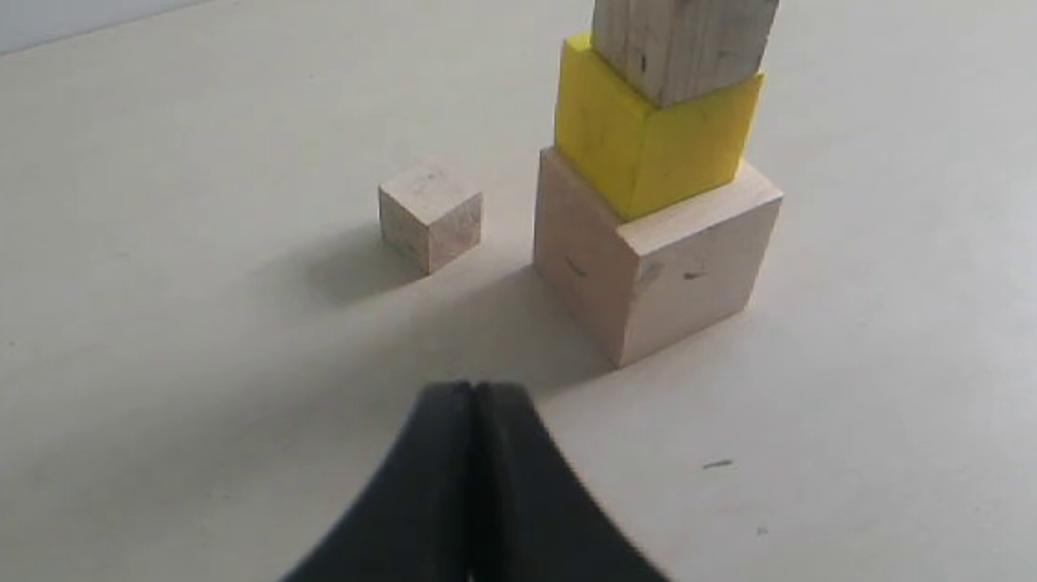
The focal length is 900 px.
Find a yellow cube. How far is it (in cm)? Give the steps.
Location: (649, 157)
Endpoints: (557, 115), (740, 158)
Span in pixels = √((740 − 557)² + (158 − 115)²) = 188 px
True span ≈ 8.2 cm
Depth = focal length × true span ÷ span in pixels = 900 × 8.2 ÷ 188 = 39.3 cm
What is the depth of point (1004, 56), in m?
0.62
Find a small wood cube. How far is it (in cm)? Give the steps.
Location: (431, 214)
Endpoints: (389, 181), (470, 247)
Span in pixels = √((470 − 389)² + (247 − 181)²) = 104 px
True span ≈ 5.7 cm
Depth = focal length × true span ÷ span in pixels = 900 × 5.7 ÷ 104 = 49.3 cm
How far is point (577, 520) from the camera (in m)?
0.08
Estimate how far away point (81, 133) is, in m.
0.56
